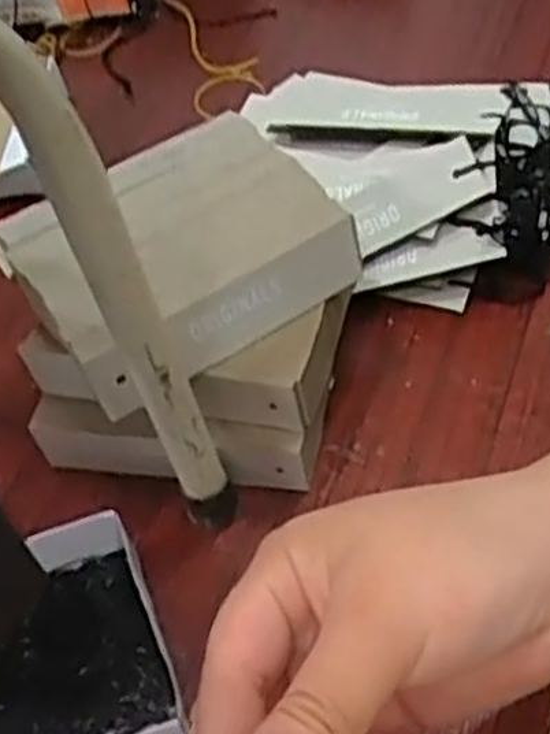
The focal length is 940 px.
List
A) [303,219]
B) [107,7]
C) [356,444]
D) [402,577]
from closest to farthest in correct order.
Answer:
1. [402,577]
2. [303,219]
3. [356,444]
4. [107,7]

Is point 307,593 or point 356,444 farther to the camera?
point 356,444

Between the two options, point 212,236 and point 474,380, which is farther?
point 474,380

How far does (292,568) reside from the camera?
0.25 m

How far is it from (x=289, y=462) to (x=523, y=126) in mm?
250

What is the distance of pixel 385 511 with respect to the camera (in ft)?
0.82

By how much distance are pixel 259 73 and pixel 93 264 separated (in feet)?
1.28

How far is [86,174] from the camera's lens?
11.34 inches

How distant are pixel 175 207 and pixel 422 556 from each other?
24.0 centimetres

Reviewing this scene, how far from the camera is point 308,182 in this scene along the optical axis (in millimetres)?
422

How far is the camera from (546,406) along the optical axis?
0.45 metres

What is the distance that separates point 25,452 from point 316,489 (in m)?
0.15

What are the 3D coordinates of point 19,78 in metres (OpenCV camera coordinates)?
(-0.066, -0.074, 0.264)

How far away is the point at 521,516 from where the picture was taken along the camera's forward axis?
0.795 ft

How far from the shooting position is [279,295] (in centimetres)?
40.5

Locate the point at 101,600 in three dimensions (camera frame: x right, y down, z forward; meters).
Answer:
(-0.075, 0.102, 0.409)

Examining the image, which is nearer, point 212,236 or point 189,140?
point 212,236

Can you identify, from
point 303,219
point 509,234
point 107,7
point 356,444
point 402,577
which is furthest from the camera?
point 107,7

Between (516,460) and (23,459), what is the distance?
0.782ft

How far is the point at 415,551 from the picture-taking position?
0.764 ft

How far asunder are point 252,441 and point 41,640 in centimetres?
12.4

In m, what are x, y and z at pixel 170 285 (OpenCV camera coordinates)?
(-0.042, -0.032, 0.395)

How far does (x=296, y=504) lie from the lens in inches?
17.12
